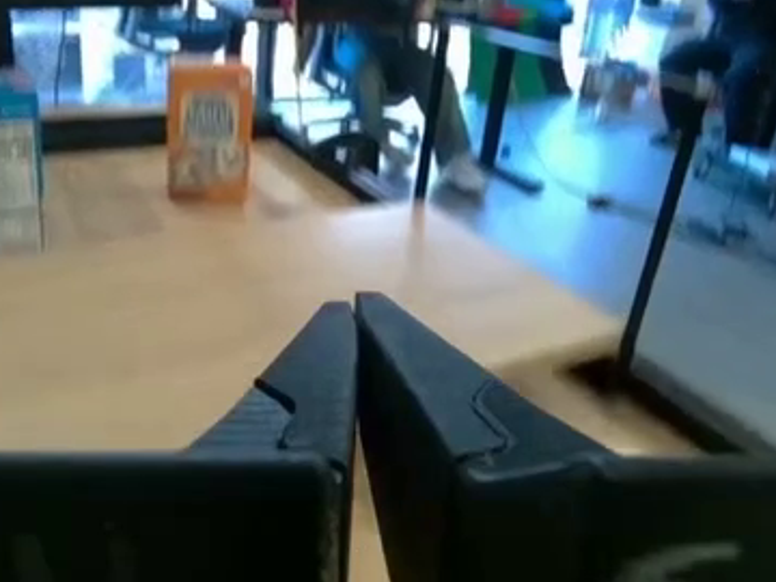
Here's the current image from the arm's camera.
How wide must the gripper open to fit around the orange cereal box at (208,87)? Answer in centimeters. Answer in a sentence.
A grasp on the orange cereal box at (208,87) requires a jaw opening of about 7.1 cm.
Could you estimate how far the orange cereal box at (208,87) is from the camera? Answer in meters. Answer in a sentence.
Measured from the camera, the orange cereal box at (208,87) is 0.597 m away.
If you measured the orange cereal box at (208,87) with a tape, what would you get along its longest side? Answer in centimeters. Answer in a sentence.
The physical length of the orange cereal box at (208,87) comes to roughly 12.2 cm.
